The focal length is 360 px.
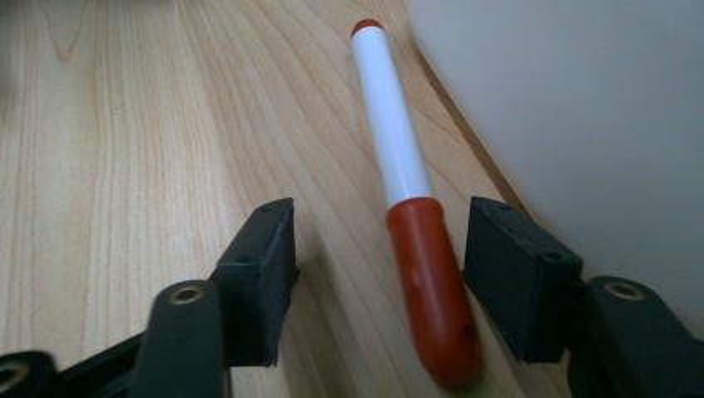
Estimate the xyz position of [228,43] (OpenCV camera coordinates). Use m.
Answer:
(-0.054, -0.068, 0.157)

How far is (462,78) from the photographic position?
12.7cm

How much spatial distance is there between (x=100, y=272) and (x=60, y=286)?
0.035 ft

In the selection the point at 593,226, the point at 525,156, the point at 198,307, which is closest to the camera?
the point at 198,307

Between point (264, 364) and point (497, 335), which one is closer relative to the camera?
point (264, 364)

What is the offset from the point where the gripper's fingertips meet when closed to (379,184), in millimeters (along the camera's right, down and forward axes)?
(1, -11, 11)

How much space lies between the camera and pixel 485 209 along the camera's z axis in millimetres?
84

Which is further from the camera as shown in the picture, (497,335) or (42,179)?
(42,179)

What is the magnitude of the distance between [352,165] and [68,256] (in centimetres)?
9.2

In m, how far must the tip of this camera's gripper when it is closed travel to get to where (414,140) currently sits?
0.03

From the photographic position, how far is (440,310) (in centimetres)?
7.9

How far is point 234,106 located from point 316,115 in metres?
0.03

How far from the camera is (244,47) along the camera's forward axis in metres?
0.16

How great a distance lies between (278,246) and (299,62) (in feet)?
0.34

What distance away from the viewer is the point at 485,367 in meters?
0.10

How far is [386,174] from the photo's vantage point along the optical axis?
11.5 cm

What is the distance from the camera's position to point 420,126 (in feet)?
0.45

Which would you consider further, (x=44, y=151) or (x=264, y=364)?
(x=44, y=151)

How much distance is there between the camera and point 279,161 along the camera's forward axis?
127 mm

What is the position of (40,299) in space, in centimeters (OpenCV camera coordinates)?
(-8.8, 2.8, 10.1)

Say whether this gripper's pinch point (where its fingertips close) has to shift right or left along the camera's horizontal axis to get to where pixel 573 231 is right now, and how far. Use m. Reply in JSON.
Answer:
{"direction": "right", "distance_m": 0.044}

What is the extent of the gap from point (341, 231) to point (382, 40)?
8.0 centimetres

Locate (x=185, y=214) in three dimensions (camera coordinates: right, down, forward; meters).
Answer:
(-0.053, 0.005, 0.115)

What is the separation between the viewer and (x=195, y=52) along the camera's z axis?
15.4cm

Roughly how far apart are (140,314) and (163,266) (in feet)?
0.05

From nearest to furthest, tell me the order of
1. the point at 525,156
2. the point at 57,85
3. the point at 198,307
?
the point at 198,307, the point at 525,156, the point at 57,85

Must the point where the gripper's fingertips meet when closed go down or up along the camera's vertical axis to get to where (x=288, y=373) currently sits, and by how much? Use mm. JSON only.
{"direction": "down", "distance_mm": 39}
